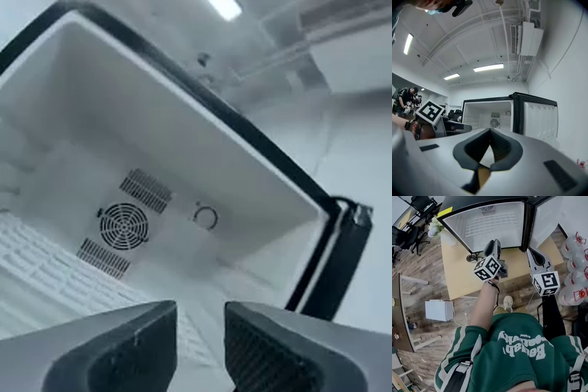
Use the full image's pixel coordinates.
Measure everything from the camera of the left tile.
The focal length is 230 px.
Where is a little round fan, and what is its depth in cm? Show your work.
Position in the image: (118, 222)
Edge pixels: (123, 202), (123, 252)
Size in the image = 252 − 202 = 50 px
Actual size ≈ 8.5 cm
Depth = focal length × actual size ÷ size in the image = 230 × 8.5 ÷ 50 = 39.1 cm
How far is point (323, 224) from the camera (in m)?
0.271
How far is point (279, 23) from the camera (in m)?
2.009
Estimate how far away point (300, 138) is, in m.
2.254
